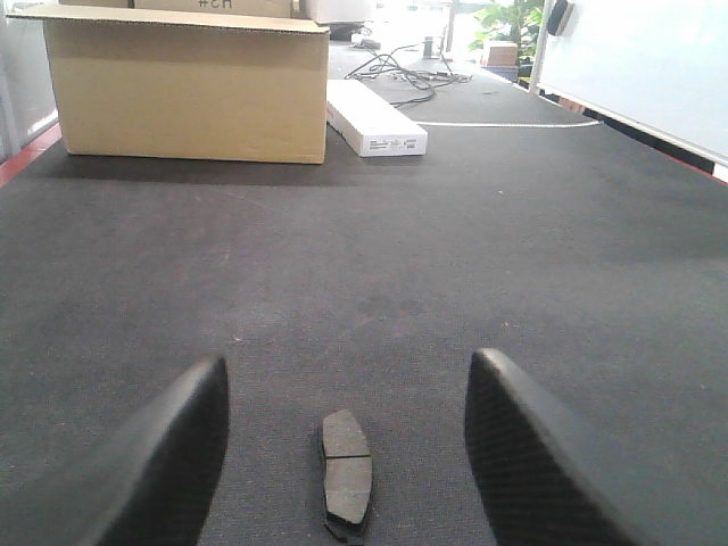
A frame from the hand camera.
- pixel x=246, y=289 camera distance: 0.623 m
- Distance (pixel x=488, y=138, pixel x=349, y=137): 0.341 m
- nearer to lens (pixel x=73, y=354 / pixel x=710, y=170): pixel x=73, y=354
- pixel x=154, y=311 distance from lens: 0.574 m
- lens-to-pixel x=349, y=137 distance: 1.169 m
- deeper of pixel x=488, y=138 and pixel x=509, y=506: pixel x=488, y=138
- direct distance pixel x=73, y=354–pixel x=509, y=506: 0.495 m
